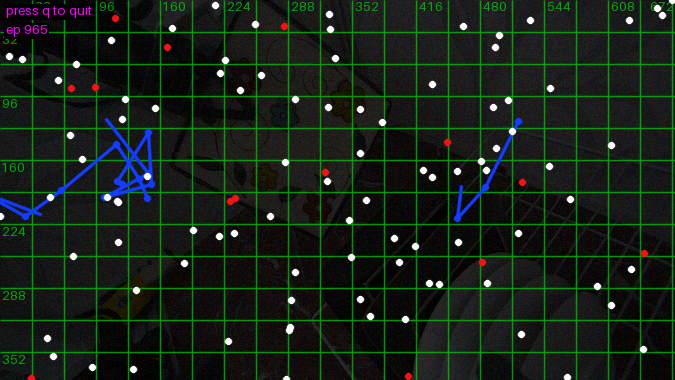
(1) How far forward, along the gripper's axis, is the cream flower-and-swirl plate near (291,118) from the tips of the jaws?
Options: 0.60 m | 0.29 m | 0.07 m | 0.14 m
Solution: 0.29 m
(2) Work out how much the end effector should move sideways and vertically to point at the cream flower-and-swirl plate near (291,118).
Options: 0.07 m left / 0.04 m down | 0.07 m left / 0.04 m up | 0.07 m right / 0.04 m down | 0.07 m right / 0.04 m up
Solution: 0.07 m left / 0.04 m up
